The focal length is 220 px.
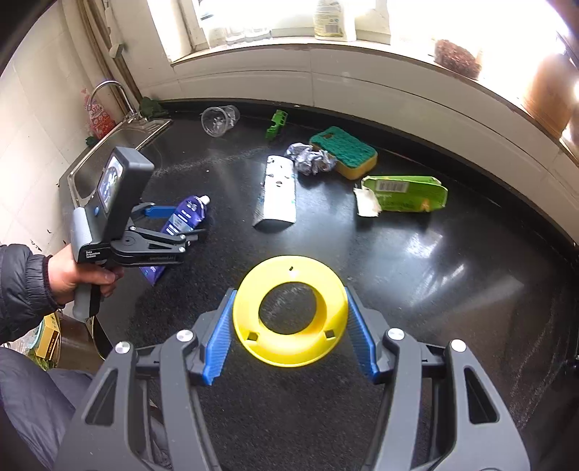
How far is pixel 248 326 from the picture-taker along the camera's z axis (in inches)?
3.94

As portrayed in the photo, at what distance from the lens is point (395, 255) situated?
24.5 cm

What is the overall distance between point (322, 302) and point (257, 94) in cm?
46.4

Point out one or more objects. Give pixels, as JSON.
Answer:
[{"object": "yellow ring", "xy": [291, 309]}]

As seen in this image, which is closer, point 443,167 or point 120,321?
point 120,321

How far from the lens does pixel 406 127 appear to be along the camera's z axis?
11.64 inches

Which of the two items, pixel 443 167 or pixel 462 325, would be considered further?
pixel 443 167

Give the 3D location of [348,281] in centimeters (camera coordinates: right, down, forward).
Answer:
(6.4, 4.7, 23.7)

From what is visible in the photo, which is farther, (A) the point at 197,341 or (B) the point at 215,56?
(B) the point at 215,56

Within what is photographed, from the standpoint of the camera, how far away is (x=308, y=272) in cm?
11.0

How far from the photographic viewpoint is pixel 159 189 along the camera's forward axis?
365mm

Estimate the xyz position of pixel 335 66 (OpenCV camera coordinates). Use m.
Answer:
(0.073, -0.278, 0.275)

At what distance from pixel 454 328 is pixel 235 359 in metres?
0.247

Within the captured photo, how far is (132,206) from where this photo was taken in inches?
6.48

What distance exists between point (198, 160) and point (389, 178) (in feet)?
1.128

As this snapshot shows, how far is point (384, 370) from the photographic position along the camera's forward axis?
6.0 cm

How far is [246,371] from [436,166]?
0.401m

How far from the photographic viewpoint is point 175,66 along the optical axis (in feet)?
1.390
